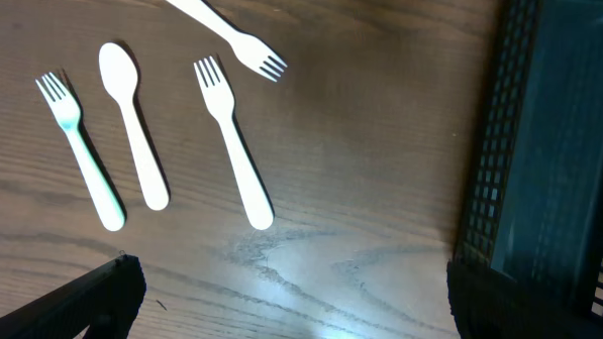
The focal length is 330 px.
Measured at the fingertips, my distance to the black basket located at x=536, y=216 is 277 mm.
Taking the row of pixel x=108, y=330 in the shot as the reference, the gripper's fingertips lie above it.
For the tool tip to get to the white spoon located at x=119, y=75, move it 162 mm to the left, 7 mm up and 241 mm forward.
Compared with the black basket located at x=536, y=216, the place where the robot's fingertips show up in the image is lower.
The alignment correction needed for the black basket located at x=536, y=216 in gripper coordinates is 209 mm to the right and 94 mm down.
